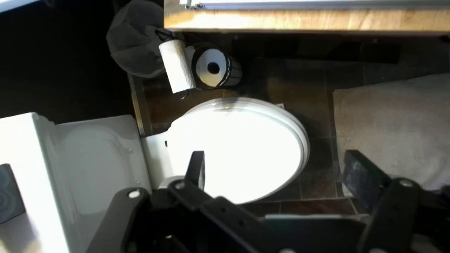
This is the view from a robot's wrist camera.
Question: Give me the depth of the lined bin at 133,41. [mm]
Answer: 1083mm

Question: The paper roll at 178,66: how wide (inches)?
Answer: 2.2in

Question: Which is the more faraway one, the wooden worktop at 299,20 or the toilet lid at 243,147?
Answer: The toilet lid

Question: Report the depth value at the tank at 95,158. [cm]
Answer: 71.3cm

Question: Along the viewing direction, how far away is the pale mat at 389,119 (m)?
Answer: 1.046m

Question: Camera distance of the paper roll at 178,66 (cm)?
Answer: 60.4cm

